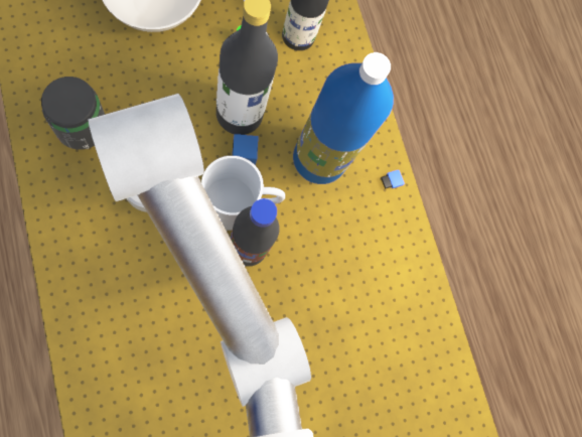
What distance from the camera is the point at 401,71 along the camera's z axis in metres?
1.883

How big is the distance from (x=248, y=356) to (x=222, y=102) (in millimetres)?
424

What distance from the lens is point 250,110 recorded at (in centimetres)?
84.4

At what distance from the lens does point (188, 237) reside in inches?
18.88

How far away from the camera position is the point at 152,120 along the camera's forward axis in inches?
17.05

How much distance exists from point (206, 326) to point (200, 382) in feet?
0.257

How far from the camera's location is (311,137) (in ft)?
2.642

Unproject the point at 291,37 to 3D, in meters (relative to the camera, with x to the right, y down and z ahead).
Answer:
(0.000, -0.291, 0.953)

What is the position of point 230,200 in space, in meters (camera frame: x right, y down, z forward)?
(-0.094, -0.027, 0.905)

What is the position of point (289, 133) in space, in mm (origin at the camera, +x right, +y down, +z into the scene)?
(-3, -136, 949)

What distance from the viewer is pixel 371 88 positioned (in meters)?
0.666

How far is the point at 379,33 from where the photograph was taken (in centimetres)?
190.2

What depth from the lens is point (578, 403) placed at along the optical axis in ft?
5.666

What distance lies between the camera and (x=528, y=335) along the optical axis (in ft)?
5.740
